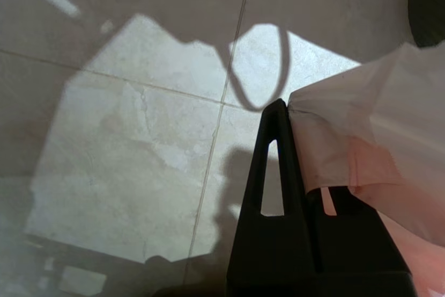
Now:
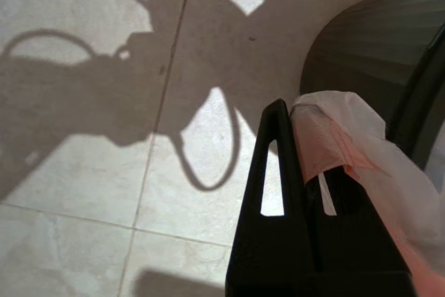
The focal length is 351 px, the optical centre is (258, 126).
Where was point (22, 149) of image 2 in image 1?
[102, 7]
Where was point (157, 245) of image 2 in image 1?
[247, 122]
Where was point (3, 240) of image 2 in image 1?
[94, 109]
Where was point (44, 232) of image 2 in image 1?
[132, 102]
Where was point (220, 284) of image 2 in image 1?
hidden
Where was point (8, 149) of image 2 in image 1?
[89, 7]
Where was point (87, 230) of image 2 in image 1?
[175, 102]
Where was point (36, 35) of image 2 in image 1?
out of view
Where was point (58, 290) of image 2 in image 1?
[149, 161]
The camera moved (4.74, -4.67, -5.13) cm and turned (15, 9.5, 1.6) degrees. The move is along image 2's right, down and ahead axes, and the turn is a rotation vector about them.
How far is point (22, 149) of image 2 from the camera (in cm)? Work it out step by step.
Match in image 1: (102, 7)
Lens distortion: small
Corrected for the turn = (102, 7) rotated by (-15, -9.5, -1.6) degrees = (34, 102)
Shift in y = 102 − 149 = -47 px
Pixels from centre = 102 − 126 = -24 px
Depth = (focal length × move down − pixels from centre × move ahead) ÷ shift = (351 × (-4.67) − (-24) × (-5.13)) ÷ (-47) = (-1639.17 − 123.12) ÷ (-47) = -1762.29 ÷ (-47) = 37.5 cm
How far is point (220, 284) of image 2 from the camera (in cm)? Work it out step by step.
Match in image 1: hidden, so can't triangulate
Depth by eye ≈ 44.4 cm
